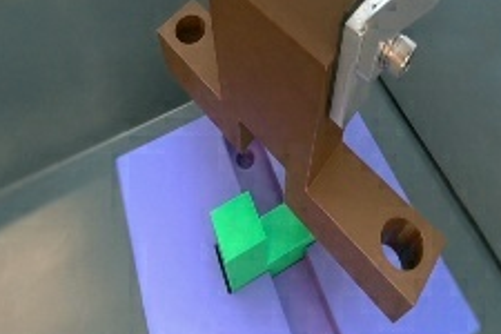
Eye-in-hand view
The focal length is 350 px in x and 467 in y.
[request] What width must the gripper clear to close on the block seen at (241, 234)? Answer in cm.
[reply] I'd estimate 3.2cm.
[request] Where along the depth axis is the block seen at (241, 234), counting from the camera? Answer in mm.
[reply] Approximately 236mm.
